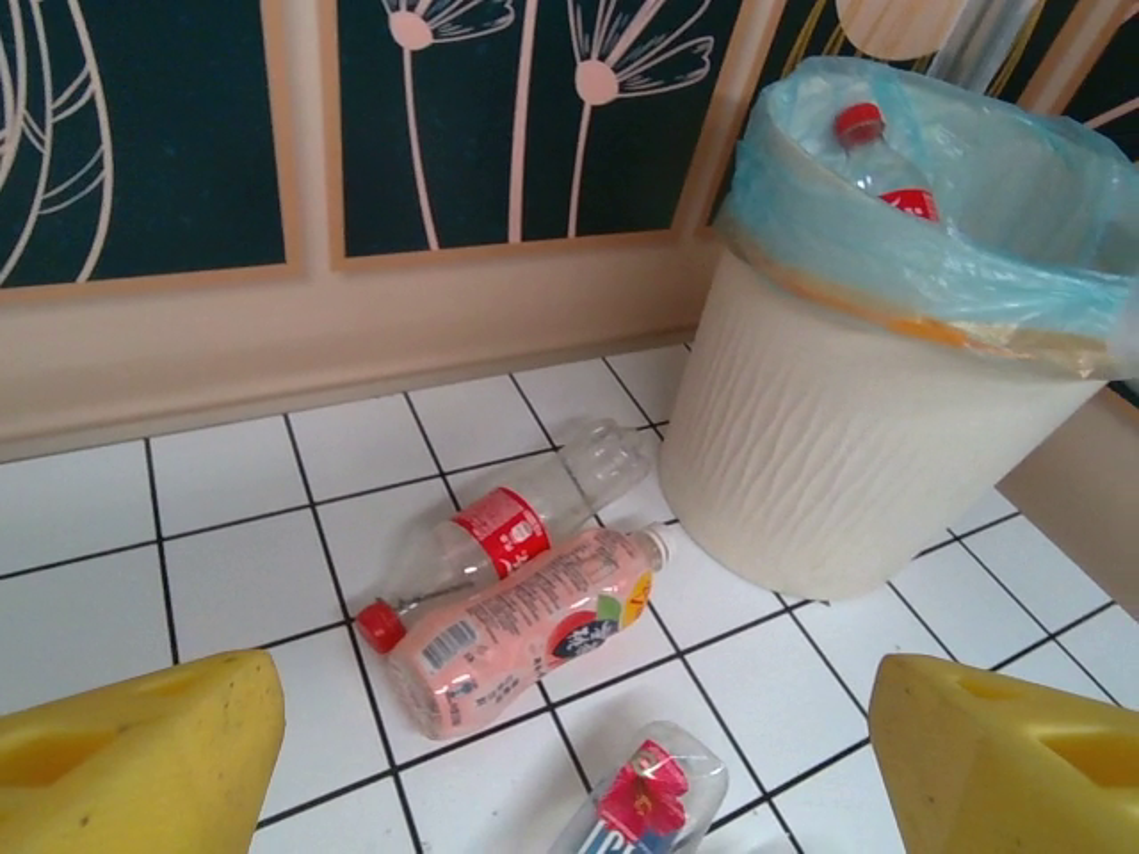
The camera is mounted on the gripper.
Compute the depth of the ribbed cream bin at pixel (828, 443) in camera coordinates. Answer in inches. Number only. -> 16.6
Quick question, how long is the pink bottle at pixel (476, 650)? Answer in inches. Number only. -> 7.6
What would you say the width of the pink bottle at pixel (476, 650) is? Answer in inches. Number only. -> 2.3
